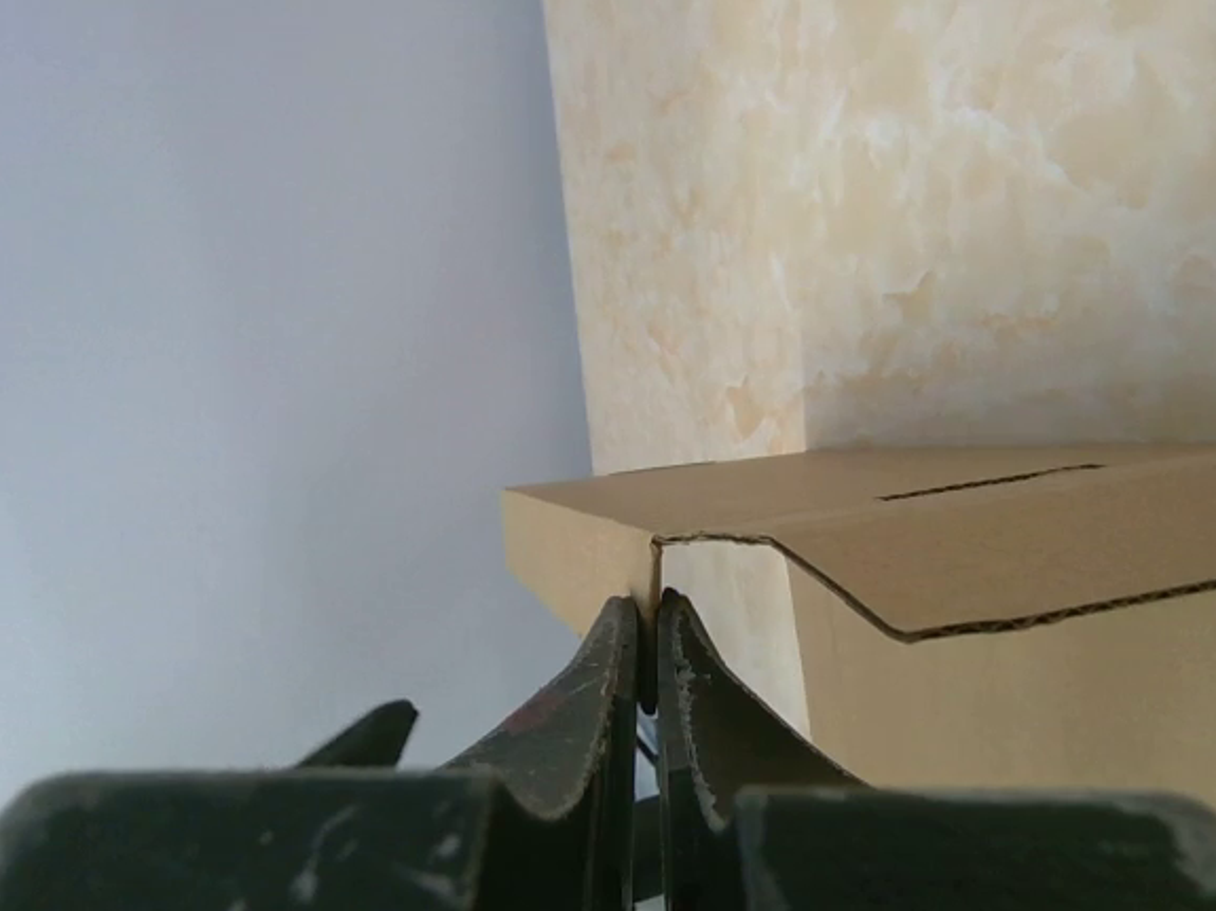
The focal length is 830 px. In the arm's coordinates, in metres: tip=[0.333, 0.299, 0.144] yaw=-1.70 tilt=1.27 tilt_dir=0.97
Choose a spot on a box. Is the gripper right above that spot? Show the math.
Box: pixel (1090, 554)
Going straight down, the gripper lands at: (1180, 512)
Gap right in the image ≈ 0.040 m (as if seen from straight overhead; perspective puts the point's pixel left of the landing spot)
Gap up in the image ≈ 0.022 m (as if seen from straight overhead; perspective puts the point's pixel below the landing spot)
Image right, in the arm's axes = (cos(yaw), sin(yaw)) = (cos(-1.70), sin(-1.70)) = (-0.129, -0.992)
Image up, in the arm's axes = (-sin(yaw), cos(yaw)) = (0.992, -0.129)
Move = gap right * image right + gap up * image up = 0.040 * (-0.129, -0.992) + 0.022 * (0.992, -0.129) = (0.017, -0.043) m
New position = tip + move = (0.333, 0.299) + (0.017, -0.043) = (0.350, 0.256) m
Length of the move = sqrt(0.017^2 + (-0.043)^2) = 0.046 m
Lined up (within 0.02 m)? 0.046 >= 0.02, so no
